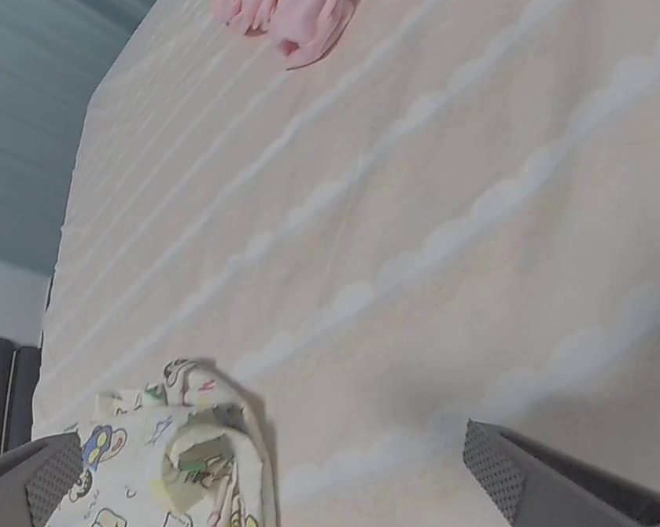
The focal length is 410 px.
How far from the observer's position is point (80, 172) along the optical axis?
0.842 metres

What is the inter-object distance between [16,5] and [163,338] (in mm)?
1553

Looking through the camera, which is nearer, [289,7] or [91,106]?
[289,7]

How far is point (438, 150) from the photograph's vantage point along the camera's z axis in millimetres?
210

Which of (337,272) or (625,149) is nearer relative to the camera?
(625,149)

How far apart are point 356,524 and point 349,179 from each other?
18.6 centimetres

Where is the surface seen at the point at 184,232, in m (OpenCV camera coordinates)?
(-0.135, -0.029, 0.363)

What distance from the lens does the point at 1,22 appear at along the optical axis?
103.8 cm

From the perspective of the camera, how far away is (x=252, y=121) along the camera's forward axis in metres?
0.347

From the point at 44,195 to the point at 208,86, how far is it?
70.67 inches

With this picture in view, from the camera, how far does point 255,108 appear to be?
35.1cm

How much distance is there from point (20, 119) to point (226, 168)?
5.507ft

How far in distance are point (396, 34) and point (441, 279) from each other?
0.181m

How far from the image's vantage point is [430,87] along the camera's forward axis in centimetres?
22.6

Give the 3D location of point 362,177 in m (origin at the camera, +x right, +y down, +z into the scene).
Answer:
(0.020, -0.051, 0.240)

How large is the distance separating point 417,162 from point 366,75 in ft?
0.304

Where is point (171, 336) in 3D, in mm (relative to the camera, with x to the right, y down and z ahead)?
(-131, 63, 321)

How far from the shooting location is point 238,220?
309 mm

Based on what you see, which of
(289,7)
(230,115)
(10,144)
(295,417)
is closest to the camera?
(295,417)

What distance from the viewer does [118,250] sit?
1.541 ft

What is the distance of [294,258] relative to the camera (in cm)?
25.4

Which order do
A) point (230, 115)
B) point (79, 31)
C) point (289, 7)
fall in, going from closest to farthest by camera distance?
point (289, 7), point (230, 115), point (79, 31)

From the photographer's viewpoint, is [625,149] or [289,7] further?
[289,7]
